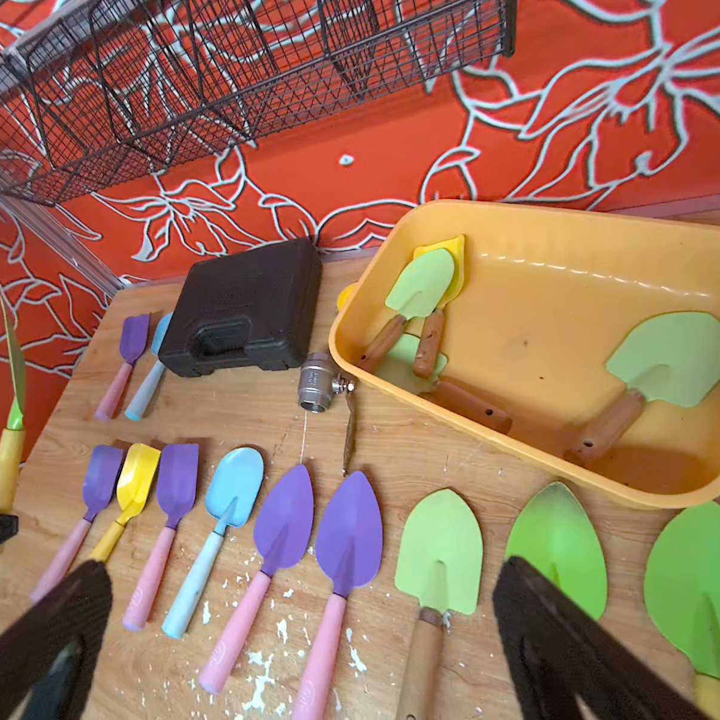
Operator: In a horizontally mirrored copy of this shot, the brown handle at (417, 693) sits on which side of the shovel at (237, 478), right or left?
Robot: left
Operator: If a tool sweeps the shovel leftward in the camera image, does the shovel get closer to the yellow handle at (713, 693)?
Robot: no
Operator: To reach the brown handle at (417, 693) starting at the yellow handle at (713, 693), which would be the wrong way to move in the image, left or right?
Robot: right
